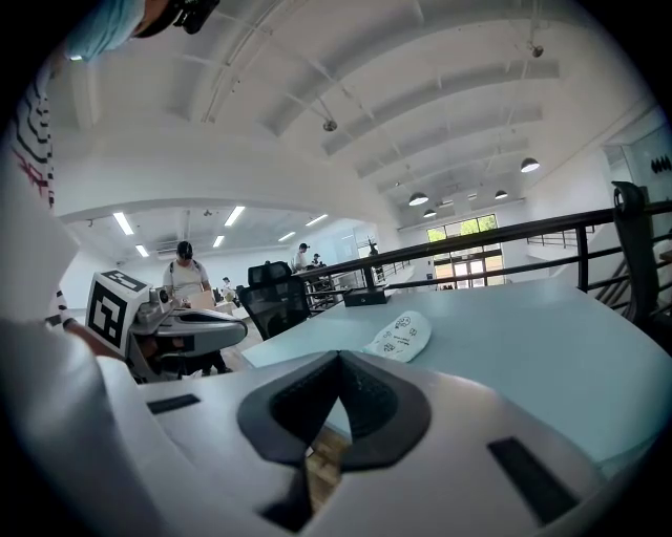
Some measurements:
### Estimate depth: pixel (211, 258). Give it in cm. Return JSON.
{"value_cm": 454}

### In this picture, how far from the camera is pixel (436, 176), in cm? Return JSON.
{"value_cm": 452}

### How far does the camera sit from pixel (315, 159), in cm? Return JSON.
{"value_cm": 336}

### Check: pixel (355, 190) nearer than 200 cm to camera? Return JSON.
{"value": false}

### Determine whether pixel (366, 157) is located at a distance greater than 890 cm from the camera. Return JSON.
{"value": false}

